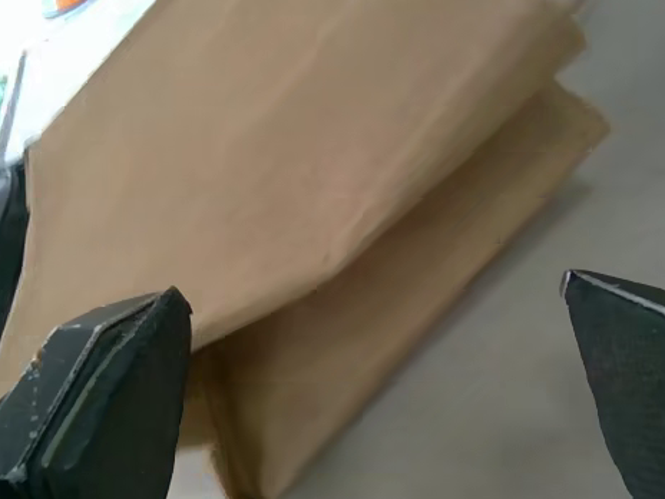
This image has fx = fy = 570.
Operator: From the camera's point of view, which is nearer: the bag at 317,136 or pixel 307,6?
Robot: The bag at 317,136
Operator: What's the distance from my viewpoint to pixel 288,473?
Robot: 0.164 meters
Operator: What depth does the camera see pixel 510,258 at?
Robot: 0.154 meters
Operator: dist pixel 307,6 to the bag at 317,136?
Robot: 0.070 meters
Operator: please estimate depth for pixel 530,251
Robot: 0.152 meters
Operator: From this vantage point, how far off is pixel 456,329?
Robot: 0.153 meters
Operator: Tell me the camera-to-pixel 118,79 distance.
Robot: 0.270 meters
